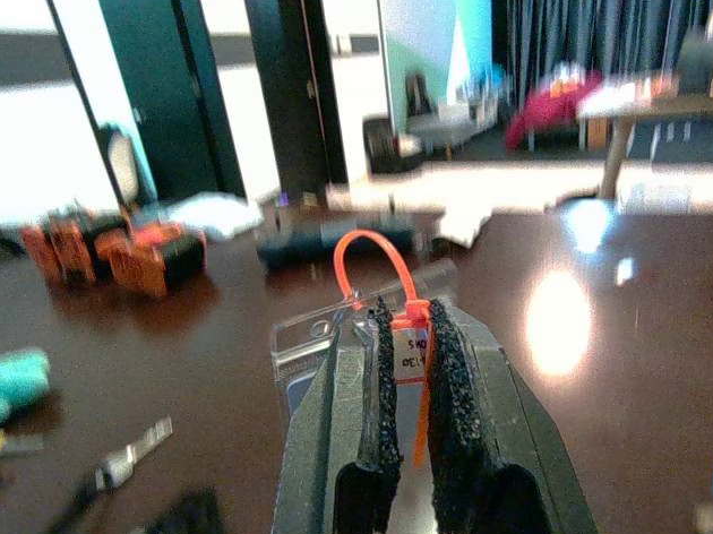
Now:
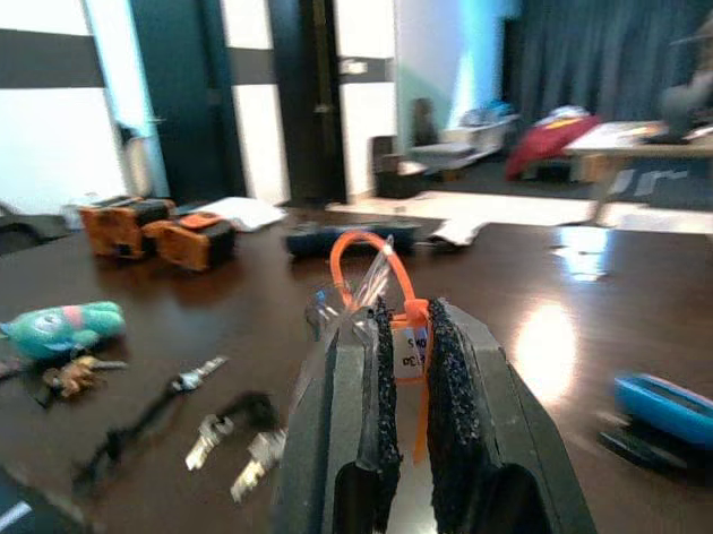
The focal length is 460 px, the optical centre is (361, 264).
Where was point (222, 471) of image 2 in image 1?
out of view
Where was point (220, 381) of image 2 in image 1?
[157, 470]
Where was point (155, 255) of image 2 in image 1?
[111, 279]
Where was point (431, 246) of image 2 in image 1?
[433, 242]
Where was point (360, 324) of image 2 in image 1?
on the gripper
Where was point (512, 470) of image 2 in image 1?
on the gripper
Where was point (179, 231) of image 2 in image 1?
[129, 253]
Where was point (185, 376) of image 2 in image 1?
[112, 461]
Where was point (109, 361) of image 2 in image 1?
[25, 439]
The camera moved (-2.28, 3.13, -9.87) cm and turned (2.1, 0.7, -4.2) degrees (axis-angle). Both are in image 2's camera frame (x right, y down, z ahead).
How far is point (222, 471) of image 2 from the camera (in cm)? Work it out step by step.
Same point in image 1: out of view, so can't triangulate
Depth ~ 28.0 cm
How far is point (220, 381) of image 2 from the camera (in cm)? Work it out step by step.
Same point in image 1: (157, 470)
Lens distortion: small
Without the rotation = (157, 470) rotated by (-2.1, -0.7, 4.2) degrees = (131, 476)
Parallax in y = 476 - 381 = 95 px
Pixels from centre = 476 - 264 = 212 px
Depth = (focal length * move down - pixels from centre * move ahead) / parallax = (460 * 3.13 - 212 * (-9.87)) / 95 = (1439.8 - (-2092.44)) / 95 = 3532.24 / 95 = 37.2 cm
